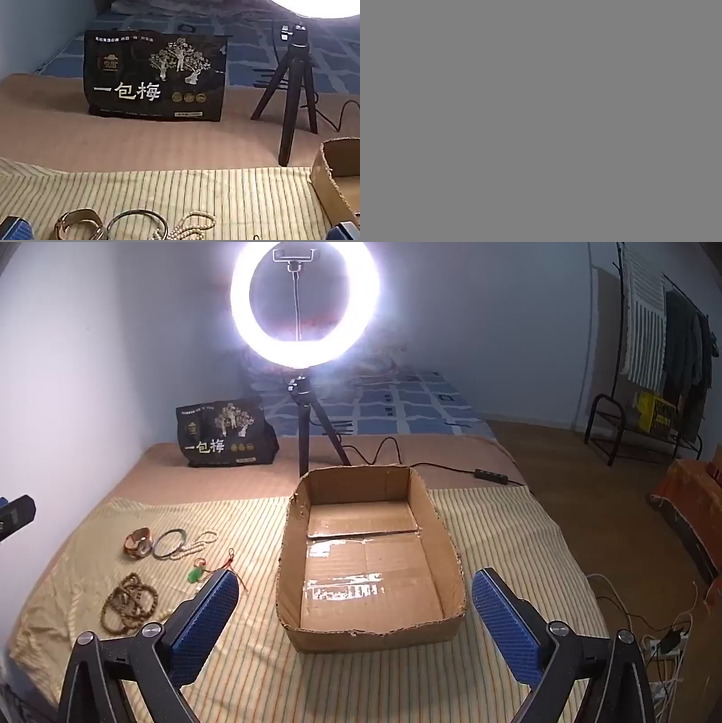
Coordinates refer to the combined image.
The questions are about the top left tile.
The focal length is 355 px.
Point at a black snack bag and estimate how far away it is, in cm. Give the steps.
Pixel: (154, 74)
Edges: (82, 71), (225, 79)
Apparent span = √((225 - 82)² + (79 - 71)²) = 143 px
Actual span ≈ 23.8 cm
Distance from the camera = focal length · actual span / apparent span = 355 · 23.8 / 143 = 59.1 cm
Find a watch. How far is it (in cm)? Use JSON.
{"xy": [76, 233], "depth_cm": 38.5}
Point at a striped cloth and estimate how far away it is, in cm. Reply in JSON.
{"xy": [260, 195], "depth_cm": 44.9}
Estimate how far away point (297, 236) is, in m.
0.387
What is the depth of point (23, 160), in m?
0.490
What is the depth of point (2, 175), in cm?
45.9
